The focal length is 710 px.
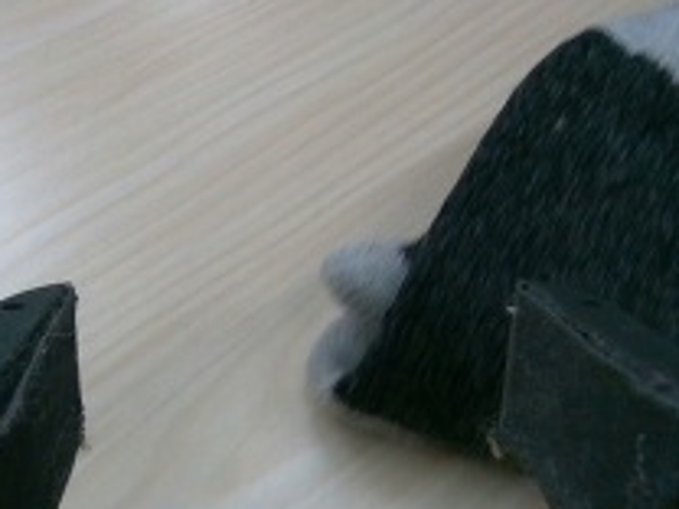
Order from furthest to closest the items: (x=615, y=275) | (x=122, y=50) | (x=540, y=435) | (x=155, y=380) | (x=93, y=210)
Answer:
(x=122, y=50)
(x=93, y=210)
(x=155, y=380)
(x=615, y=275)
(x=540, y=435)

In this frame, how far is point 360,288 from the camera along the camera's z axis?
0.182 m

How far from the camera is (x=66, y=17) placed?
0.337m

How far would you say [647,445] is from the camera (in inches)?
3.07

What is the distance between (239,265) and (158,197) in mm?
46

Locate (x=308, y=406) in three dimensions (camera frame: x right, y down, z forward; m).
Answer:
(-0.009, 0.043, 0.201)

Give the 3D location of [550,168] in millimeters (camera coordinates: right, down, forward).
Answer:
(51, -21, 186)

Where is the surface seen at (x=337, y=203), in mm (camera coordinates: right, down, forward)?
(-2, -18, 254)

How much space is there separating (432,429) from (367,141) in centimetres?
13.0

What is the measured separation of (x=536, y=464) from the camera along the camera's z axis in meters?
0.099

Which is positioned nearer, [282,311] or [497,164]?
[497,164]

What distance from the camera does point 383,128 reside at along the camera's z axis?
28.2 cm

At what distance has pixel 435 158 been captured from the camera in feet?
0.891

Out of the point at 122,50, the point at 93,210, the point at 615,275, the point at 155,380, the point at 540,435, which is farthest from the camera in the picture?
the point at 122,50

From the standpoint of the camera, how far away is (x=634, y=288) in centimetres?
17.4

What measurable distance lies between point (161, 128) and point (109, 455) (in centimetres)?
14.1

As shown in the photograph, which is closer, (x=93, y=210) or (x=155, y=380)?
(x=155, y=380)

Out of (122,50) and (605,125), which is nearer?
(605,125)

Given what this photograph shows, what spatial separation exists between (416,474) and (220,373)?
6.2 cm

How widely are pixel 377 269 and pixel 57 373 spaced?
10.4cm

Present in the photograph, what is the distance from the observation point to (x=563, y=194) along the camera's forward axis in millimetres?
183

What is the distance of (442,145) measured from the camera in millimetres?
276
